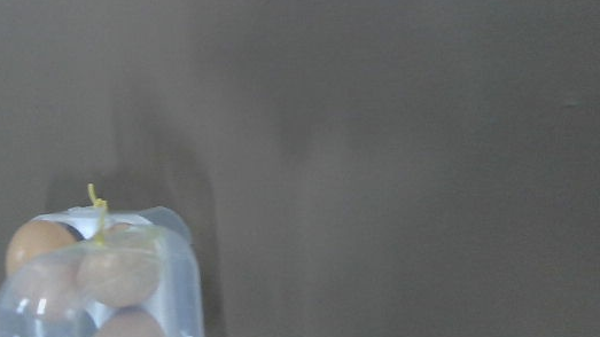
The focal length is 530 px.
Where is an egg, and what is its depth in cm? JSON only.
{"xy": [38, 237], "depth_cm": 29.7}
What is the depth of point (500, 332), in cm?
25.3
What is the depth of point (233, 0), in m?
0.307
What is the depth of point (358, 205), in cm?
27.9
